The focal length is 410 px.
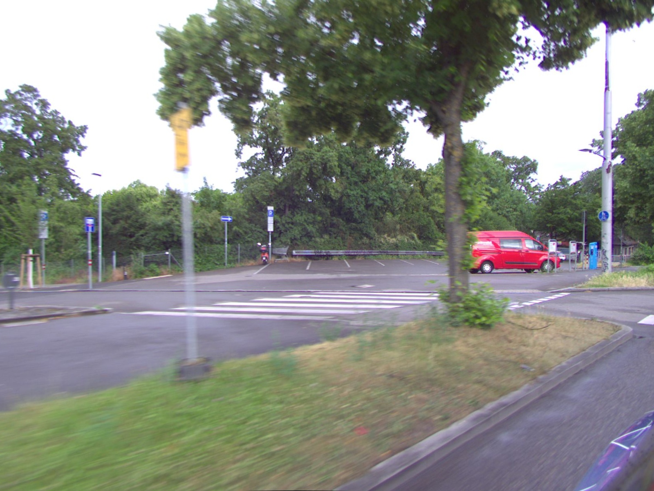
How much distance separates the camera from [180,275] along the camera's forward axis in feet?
69.2

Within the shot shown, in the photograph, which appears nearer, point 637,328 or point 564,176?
point 637,328

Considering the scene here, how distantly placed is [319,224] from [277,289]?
705 inches

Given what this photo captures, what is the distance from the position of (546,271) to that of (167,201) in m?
21.0

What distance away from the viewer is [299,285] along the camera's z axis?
51.2 feet

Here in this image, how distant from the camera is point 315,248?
97.2 ft

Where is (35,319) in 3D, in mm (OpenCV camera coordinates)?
(-6394, 1570, 8490)

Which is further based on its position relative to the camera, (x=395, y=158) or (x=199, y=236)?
(x=395, y=158)

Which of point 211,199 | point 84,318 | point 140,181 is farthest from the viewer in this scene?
point 140,181

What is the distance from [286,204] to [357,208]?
588 cm

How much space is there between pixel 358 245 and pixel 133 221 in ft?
56.8

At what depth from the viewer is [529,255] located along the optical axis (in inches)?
903

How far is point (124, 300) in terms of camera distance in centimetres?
1239

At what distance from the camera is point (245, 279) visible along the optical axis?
17.8 m

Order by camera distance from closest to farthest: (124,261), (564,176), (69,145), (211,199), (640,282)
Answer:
1. (640,282)
2. (124,261)
3. (211,199)
4. (69,145)
5. (564,176)

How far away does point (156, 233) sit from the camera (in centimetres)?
2306

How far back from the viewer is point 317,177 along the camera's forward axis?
2722cm

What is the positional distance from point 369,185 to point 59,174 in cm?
2478

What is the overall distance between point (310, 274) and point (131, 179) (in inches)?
2565

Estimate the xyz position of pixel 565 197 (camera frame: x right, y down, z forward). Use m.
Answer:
(36.79, -7.23, 65.56)

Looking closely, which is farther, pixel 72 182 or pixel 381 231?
pixel 381 231

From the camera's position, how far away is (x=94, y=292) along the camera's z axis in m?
15.6

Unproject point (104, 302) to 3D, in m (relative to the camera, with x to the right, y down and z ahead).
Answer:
(-6.75, 1.67, 11.87)
